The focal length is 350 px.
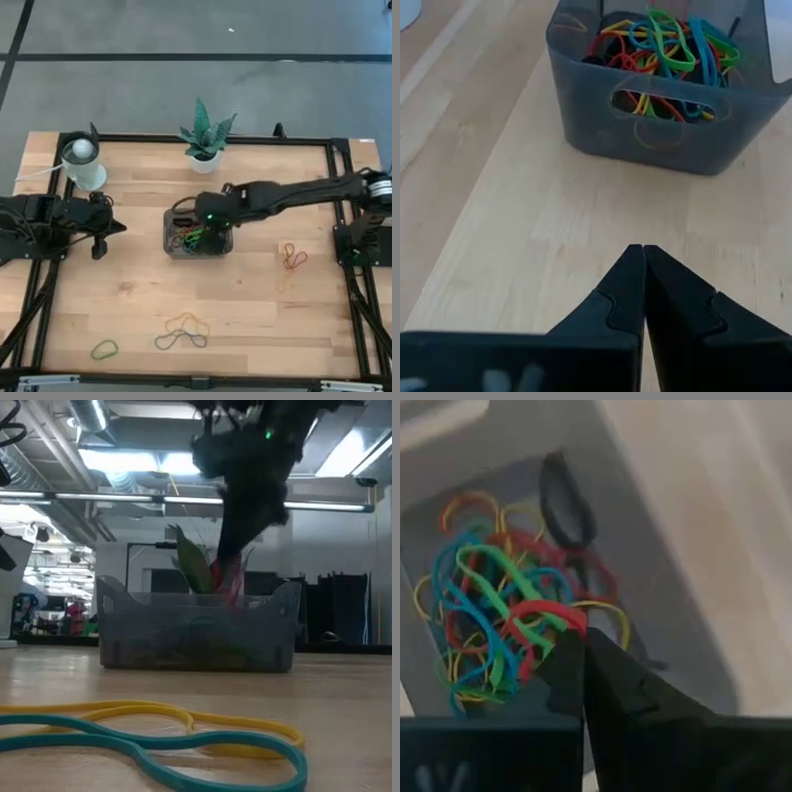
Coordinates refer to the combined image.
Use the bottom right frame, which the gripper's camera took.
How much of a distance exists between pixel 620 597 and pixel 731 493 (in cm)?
10.6

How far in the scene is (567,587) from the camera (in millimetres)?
216

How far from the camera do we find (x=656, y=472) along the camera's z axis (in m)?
0.247

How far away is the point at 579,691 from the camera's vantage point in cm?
6.9

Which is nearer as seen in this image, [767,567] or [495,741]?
[495,741]

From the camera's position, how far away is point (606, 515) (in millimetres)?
238

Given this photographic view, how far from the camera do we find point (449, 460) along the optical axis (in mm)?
223

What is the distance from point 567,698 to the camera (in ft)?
0.216

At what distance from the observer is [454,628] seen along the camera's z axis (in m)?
0.201

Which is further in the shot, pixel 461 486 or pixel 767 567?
pixel 767 567

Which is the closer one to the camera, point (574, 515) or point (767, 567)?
point (574, 515)

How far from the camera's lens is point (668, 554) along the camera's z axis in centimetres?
24.3

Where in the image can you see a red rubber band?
(538,607)

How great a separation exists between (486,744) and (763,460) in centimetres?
28.1

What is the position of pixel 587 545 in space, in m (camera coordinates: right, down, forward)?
(-0.006, -0.033, 0.233)

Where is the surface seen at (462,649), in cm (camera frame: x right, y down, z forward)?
(-7.7, 3.1, 19.4)

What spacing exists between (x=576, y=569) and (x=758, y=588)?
122 mm

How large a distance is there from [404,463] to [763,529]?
0.244 metres
